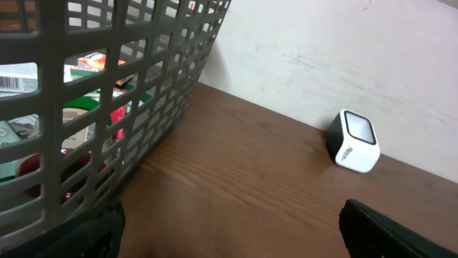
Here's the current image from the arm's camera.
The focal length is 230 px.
**Question:** In the wrist view, how should the gripper be shifted to sit in line with the barcode at (8,82)? Reply in plain English.
**Answer:** Shift 26.7 centimetres to the left and 0.1 centimetres up.

**Question:** How far into the scene is the barcode at (8,82), counting from the camera? Reply in plain English.
**Answer:** About 27.8 centimetres.

